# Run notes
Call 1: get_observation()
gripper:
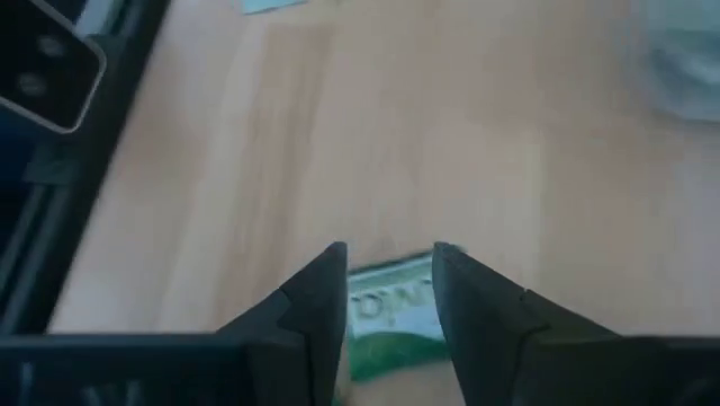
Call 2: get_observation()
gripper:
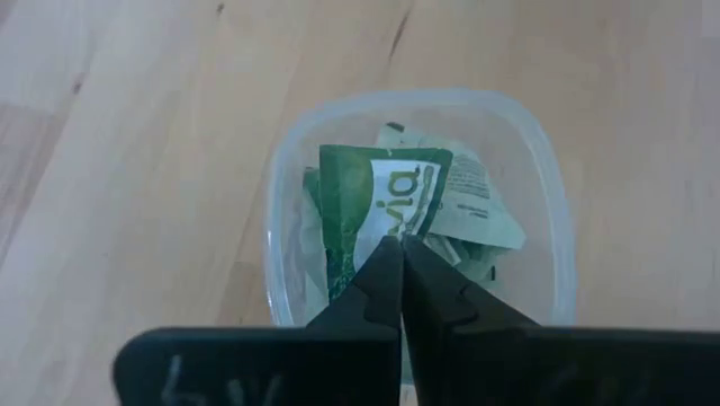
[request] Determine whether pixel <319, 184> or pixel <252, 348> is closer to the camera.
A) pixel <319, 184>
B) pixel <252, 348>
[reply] B
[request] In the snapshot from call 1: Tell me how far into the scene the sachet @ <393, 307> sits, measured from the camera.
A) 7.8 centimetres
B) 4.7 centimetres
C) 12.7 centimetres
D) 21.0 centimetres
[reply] C
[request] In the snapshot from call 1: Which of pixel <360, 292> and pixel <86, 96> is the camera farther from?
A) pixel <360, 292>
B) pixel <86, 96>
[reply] B
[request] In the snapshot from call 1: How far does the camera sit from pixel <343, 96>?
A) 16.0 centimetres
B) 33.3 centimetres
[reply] A
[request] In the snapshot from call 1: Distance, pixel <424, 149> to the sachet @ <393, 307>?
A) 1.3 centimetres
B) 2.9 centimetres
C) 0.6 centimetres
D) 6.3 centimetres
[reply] D
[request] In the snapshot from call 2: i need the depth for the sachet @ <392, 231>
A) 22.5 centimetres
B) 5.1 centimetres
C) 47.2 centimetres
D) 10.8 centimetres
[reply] D
